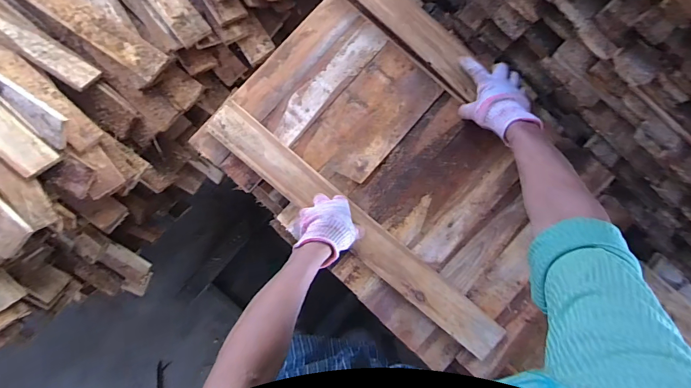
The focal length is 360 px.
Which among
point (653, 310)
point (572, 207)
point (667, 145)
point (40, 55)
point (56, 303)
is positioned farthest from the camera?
point (56, 303)

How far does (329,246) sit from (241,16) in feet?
2.056

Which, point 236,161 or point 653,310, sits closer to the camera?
point 653,310

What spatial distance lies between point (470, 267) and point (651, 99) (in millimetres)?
389

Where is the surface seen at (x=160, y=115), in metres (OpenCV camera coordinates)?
(-0.439, -0.186, 0.851)

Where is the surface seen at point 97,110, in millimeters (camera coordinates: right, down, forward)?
(-586, -199, 850)

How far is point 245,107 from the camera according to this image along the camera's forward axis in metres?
0.653

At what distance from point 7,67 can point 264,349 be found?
33.89 inches

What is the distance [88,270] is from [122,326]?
0.581 metres

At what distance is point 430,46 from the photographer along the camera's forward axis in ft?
2.152

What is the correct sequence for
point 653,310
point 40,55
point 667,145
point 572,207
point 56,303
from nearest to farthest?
point 653,310 → point 572,207 → point 667,145 → point 40,55 → point 56,303

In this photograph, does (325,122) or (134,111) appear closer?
(325,122)

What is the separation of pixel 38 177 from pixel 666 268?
1.339m

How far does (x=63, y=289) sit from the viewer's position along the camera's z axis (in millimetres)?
938

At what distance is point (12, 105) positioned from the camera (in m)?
0.748

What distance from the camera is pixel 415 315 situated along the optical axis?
66.2cm

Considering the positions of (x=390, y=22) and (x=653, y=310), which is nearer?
(x=653, y=310)

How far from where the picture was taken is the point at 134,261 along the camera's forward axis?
3.168 ft

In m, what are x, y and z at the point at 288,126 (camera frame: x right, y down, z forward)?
(-0.105, -0.124, 0.659)

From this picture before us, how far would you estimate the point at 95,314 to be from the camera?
141.7cm

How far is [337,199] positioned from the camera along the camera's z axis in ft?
2.032

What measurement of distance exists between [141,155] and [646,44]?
99.7 centimetres

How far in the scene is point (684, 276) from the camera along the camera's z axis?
74.2cm
